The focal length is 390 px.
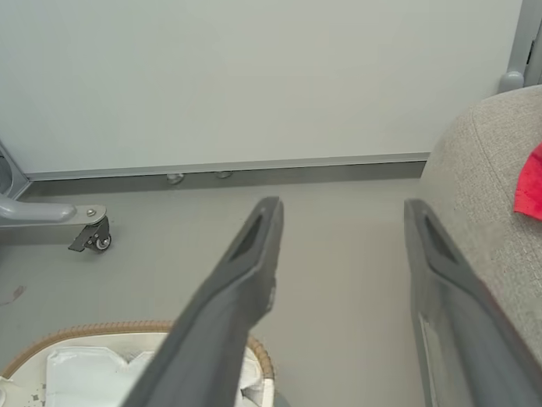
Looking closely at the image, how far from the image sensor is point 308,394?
499mm

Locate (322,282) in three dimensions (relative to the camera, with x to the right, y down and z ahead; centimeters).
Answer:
(8.4, 12.6, 61.7)

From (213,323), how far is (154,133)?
0.714 metres

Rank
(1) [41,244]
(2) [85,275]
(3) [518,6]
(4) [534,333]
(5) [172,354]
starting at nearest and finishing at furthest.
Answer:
(5) [172,354]
(4) [534,333]
(3) [518,6]
(2) [85,275]
(1) [41,244]

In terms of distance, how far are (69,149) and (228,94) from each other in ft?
1.163

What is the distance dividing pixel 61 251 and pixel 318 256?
19.33 inches

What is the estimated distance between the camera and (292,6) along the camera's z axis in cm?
54.9

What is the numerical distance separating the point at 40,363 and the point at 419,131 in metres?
0.636

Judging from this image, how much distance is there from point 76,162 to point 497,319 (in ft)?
2.853

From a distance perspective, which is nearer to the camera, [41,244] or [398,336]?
[398,336]

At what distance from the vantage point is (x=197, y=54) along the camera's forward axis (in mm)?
623

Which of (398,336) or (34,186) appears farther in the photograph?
(34,186)

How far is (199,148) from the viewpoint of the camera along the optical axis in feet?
2.480

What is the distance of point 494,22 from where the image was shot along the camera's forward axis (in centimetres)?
51.5

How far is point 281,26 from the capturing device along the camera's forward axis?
0.571 metres

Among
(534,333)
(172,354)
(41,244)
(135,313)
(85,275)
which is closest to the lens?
(172,354)

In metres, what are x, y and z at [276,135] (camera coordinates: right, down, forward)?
(0.011, -0.125, 0.711)

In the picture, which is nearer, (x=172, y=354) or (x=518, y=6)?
(x=172, y=354)

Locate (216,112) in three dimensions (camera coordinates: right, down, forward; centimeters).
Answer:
(-9.5, -16.1, 69.4)

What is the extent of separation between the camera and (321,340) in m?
0.547

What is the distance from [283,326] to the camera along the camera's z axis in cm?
57.5

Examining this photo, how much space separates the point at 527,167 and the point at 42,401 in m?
0.546

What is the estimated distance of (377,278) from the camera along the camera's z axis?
0.598 meters
